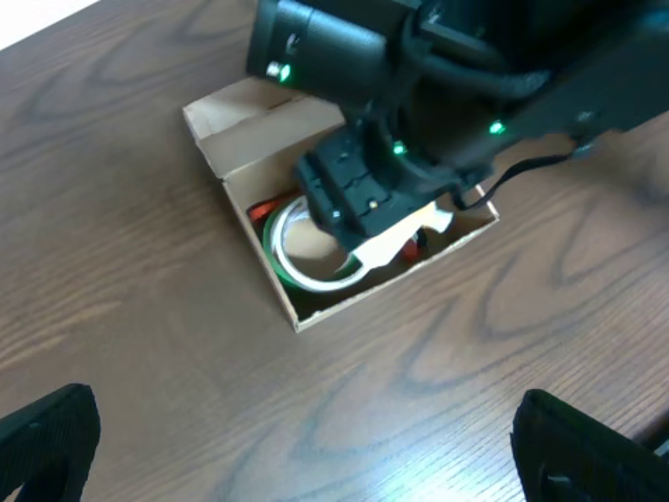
1. I want to know how far point [230, 359] is from the camera.
A: 437 mm B: 828 mm C: 231 mm
A
2. I want to know how far point [140, 286] is from the camera.
A: 449 mm B: 937 mm C: 216 mm
A
3. I want to know how far point [239, 105] is from the camera.
A: 841 mm B: 486 mm
B
4. I want to know how far point [410, 84] is from the camera.
A: 50 mm B: 27 mm C: 171 mm D: 92 mm
C
5. I want to know how far point [425, 472] is from the camera.
A: 97 mm B: 423 mm C: 203 mm D: 47 mm
B
6. I want to know how far point [449, 99] is from the camera.
A: 175 mm B: 60 mm C: 85 mm D: 122 mm
A
7. Is the separation between point [484, 29] and the camera under 300 mm?
A: No B: Yes
B
8. Point [239, 105] from point [410, 84], distance?
A: 937 mm B: 355 mm C: 577 mm D: 219 mm
B
